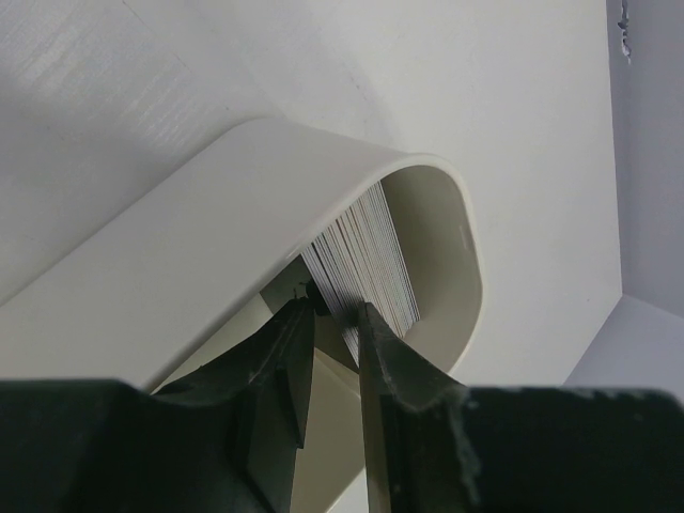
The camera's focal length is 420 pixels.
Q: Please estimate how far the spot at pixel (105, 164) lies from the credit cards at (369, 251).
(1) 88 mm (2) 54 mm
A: (1) 88 mm
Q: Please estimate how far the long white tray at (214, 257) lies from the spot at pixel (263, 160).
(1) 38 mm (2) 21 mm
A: (1) 38 mm
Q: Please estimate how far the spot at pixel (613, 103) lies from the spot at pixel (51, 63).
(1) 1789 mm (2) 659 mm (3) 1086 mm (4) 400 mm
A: (4) 400 mm
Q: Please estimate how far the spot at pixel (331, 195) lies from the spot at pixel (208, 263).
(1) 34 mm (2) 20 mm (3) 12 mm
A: (1) 34 mm
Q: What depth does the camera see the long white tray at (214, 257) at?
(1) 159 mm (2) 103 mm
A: (2) 103 mm
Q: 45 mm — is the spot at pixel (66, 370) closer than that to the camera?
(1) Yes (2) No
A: (2) No
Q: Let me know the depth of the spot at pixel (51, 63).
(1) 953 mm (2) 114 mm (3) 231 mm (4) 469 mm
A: (2) 114 mm
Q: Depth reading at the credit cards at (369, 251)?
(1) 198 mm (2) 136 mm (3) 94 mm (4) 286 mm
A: (2) 136 mm
